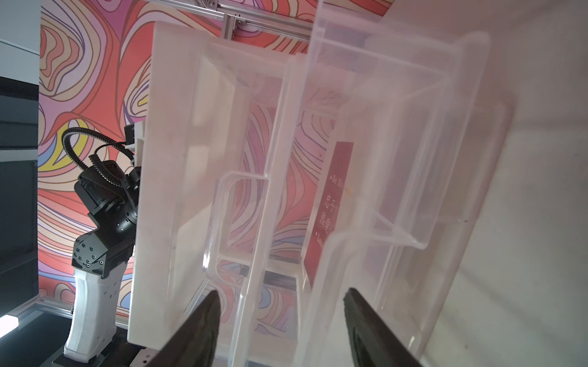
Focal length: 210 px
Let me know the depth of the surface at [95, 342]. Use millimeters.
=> The camera is 388 millimeters from the surface at [95, 342].
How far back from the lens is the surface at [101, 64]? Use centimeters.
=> The camera is 63 centimeters from the surface at [101, 64].
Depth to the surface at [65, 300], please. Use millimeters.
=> It's 753 millimeters away.
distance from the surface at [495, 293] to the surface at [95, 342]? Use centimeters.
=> I get 59 centimeters.
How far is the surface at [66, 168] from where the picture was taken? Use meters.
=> Its depth is about 0.67 meters.
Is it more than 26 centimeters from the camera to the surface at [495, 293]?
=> no
